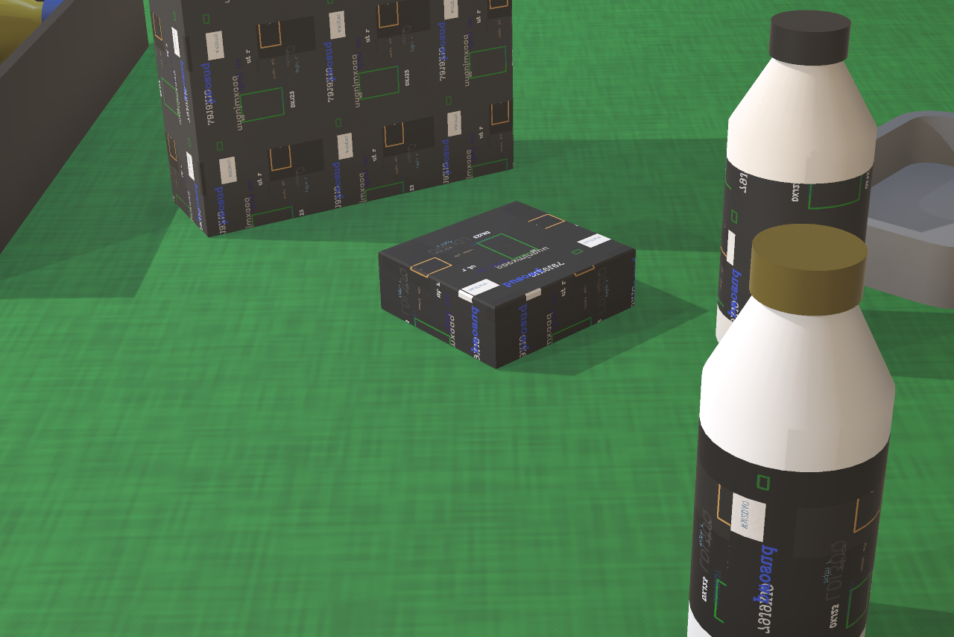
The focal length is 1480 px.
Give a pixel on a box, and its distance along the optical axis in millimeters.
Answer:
[507,282], 616 millimeters

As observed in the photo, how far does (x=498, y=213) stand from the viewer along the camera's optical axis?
0.68 m

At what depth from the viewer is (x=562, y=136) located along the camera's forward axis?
2.789 feet

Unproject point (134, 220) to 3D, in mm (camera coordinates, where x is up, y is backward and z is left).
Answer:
(50, -754, 174)

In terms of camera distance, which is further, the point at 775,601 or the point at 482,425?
the point at 482,425

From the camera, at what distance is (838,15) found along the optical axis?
22.52 inches

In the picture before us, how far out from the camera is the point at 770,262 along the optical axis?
0.39 metres

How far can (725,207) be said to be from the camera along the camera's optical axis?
0.60 meters

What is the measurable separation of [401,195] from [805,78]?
27.2 cm

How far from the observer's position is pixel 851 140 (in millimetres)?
563

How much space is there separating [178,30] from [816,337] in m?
0.41

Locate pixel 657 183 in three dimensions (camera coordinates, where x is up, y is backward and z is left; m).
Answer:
(0.071, -0.783, -0.096)

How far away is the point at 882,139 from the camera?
29.83 inches

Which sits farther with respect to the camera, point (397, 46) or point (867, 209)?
point (397, 46)

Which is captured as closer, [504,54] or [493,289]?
[493,289]

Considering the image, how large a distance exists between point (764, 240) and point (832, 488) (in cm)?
6.9

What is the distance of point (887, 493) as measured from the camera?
0.52 meters

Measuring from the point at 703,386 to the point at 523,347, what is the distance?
0.685 ft
